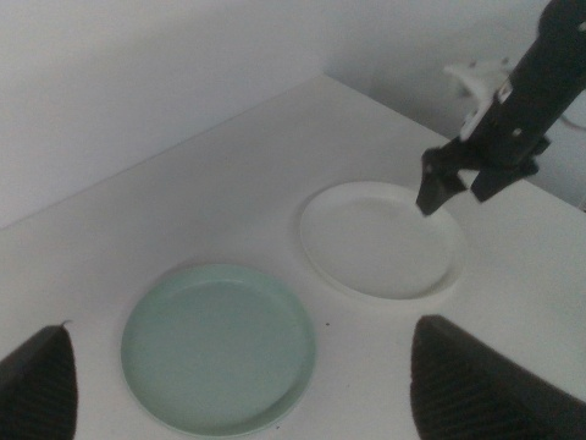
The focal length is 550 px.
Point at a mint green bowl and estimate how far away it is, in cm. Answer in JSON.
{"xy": [219, 348], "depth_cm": 54.3}
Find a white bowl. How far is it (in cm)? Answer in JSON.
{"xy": [380, 236], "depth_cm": 65.0}
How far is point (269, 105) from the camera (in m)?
0.842
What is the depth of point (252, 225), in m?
0.668
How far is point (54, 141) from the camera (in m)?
0.652
